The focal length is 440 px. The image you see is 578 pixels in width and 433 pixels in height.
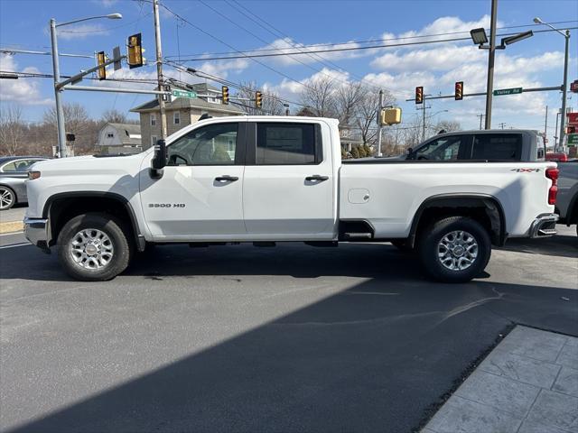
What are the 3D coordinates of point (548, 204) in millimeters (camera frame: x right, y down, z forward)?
(3247, -152, 5559)

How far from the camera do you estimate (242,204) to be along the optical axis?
548 cm

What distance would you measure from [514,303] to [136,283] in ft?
15.0

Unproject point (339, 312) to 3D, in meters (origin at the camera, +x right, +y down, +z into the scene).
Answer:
(0.53, 1.02, 4.71)

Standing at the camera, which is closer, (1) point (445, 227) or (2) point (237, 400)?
(2) point (237, 400)

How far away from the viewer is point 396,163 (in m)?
5.52

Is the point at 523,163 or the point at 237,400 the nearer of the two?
the point at 237,400

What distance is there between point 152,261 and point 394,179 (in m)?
3.89

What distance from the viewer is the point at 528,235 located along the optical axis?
221 inches

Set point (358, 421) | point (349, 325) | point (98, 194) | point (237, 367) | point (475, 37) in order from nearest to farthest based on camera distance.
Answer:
point (358, 421)
point (237, 367)
point (349, 325)
point (98, 194)
point (475, 37)

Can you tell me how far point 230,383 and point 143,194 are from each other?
9.75 feet

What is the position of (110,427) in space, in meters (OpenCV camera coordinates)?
(-1.11, 1.31, 2.77)

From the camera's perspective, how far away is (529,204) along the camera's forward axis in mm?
5520

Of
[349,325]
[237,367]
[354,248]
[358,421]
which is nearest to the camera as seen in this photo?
[358,421]

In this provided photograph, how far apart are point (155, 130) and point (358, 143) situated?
2797 cm

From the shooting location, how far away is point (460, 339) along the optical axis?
402 cm

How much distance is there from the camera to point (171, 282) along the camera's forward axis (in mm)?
5789

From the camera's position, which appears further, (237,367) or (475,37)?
(475,37)

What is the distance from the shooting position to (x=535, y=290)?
555 cm

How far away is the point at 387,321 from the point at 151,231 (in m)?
3.06

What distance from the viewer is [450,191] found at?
543cm

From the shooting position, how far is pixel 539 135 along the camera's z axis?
8.91 metres

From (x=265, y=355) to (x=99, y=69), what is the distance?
22644 millimetres
